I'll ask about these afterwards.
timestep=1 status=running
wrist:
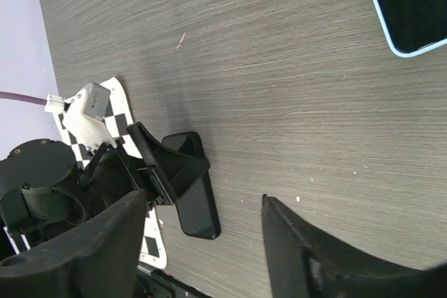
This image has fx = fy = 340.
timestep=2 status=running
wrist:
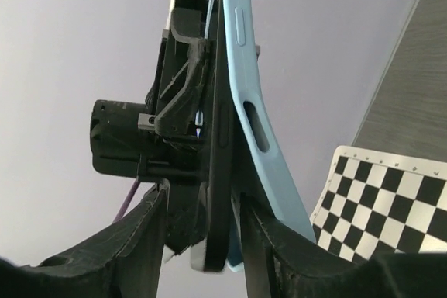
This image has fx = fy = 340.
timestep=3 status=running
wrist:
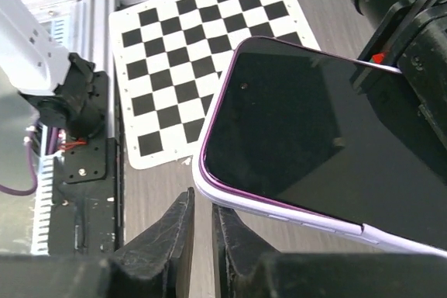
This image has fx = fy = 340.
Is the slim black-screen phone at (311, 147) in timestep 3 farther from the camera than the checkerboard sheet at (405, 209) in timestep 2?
No.
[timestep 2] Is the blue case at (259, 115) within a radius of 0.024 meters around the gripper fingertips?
No.
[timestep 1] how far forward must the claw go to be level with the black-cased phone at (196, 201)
0.175 meters.
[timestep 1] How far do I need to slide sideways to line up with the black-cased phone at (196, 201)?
Left: 0.015 meters.
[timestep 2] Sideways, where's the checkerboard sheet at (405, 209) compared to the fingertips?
Right: 0.286 meters.
